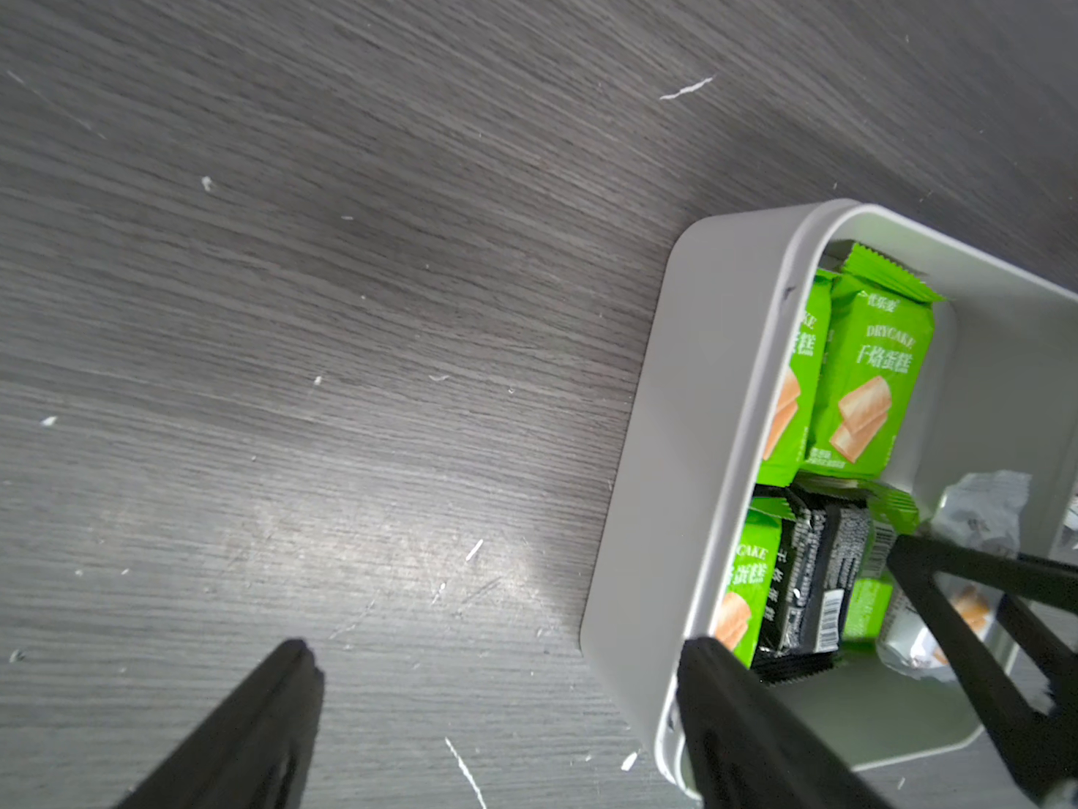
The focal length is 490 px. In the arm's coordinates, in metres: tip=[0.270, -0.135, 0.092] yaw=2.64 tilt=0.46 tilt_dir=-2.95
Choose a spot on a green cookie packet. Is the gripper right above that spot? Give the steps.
Green cookie packet: at (757, 551)
Spot straight below the gripper: (399, 510)
Error right in the picture: about 0.122 m
Error up in the picture: about -0.020 m
Picture right, in the arm's axes = (cos(yaw), sin(yaw)) = (cos(2.64), sin(2.64)) = (-0.877, 0.481)
Picture up, in the arm's axes = (-sin(yaw), cos(yaw)) = (-0.481, -0.877)
Move = error right * picture right + error up * picture up = 0.122 * (-0.877, 0.481) + (-0.020) * (-0.481, -0.877) = (-0.097, 0.076) m
Goal = tip + move = (0.270, -0.135) + (-0.097, 0.076) = (0.173, -0.059) m
Distance to move = sqrt((-0.097)^2 + 0.076^2) = 0.123 m
Lined up (within 0.02 m)? 0.123 >= 0.02, so no
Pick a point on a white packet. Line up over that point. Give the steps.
White packet: at (981, 506)
Spot straight below the gripper: (399, 510)
Error right in the picture: about 0.227 m
Error up in the picture: about -0.013 m
Picture right, in the arm's axes = (cos(yaw), sin(yaw)) = (cos(2.64), sin(2.64)) = (-0.877, 0.481)
Picture up, in the arm's axes = (-sin(yaw), cos(yaw)) = (-0.481, -0.877)
Move = error right * picture right + error up * picture up = 0.227 * (-0.877, 0.481) + (-0.013) * (-0.481, -0.877) = (-0.193, 0.121) m
Goal = tip + move = (0.270, -0.135) + (-0.193, 0.121) = (0.077, -0.014) m
Distance to move = sqrt((-0.193)^2 + 0.121^2) = 0.228 m
Lined up before the move (within 0.02 m)? 0.228 >= 0.02, so no
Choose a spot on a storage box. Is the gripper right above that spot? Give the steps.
Storage box: at (1011, 399)
Spot straight below the gripper: (399, 510)
Error right in the picture: about 0.274 m
Error up in the picture: about 0.022 m
Picture right, in the arm's axes = (cos(yaw), sin(yaw)) = (cos(2.64), sin(2.64)) = (-0.877, 0.481)
Picture up, in the arm's axes = (-sin(yaw), cos(yaw)) = (-0.481, -0.877)
Move = error right * picture right + error up * picture up = 0.274 * (-0.877, 0.481) + 0.022 * (-0.481, -0.877) = (-0.251, 0.112) m
Goal = tip + move = (0.270, -0.135) + (-0.251, 0.112) = (0.019, -0.023) m
Distance to move = sqrt((-0.251)^2 + 0.112^2) = 0.275 m
Lined up (within 0.02 m)? 0.275 >= 0.02, so no
